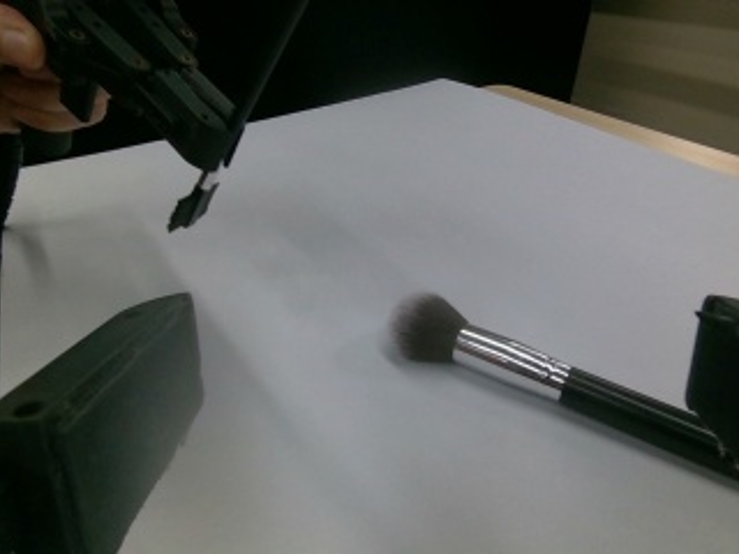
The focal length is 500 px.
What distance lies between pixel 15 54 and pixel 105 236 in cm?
18.1

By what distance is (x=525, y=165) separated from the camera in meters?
0.42

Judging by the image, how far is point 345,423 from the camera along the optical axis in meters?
0.22

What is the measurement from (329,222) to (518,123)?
0.26m

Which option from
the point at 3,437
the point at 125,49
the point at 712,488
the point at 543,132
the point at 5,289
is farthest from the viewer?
the point at 543,132

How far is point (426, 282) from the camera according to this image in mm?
295

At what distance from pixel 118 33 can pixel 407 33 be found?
0.88 m

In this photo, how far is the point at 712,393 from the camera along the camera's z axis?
0.266 feet

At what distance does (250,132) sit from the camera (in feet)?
1.72

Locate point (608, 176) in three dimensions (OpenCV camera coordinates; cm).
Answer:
(19.3, -8.1, 39.3)

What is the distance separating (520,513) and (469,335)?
0.08 metres

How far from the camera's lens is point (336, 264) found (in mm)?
318

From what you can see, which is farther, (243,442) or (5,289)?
(5,289)

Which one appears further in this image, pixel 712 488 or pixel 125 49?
pixel 125 49

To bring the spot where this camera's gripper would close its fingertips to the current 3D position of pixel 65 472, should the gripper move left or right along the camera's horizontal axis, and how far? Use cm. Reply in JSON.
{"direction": "left", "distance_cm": 4.8}

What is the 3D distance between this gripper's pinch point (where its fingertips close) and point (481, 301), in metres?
0.17

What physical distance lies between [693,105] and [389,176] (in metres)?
1.36

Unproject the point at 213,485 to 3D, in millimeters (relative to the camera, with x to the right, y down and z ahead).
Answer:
(-60, 81, 198)

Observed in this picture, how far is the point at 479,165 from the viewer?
424 millimetres

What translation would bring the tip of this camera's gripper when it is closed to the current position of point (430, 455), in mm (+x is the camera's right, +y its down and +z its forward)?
(10, 66, 90)

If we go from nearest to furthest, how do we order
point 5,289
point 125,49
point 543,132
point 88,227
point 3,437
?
1. point 3,437
2. point 125,49
3. point 5,289
4. point 88,227
5. point 543,132

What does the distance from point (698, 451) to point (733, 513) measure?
0.88 inches

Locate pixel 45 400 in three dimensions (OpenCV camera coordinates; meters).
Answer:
(-0.037, 0.014, 0.059)

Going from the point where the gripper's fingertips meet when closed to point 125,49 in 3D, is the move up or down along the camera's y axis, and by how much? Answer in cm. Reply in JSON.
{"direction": "up", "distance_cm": 9.9}

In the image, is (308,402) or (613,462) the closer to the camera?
(613,462)

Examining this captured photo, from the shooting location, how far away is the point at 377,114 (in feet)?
1.80

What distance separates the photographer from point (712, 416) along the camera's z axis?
81 mm
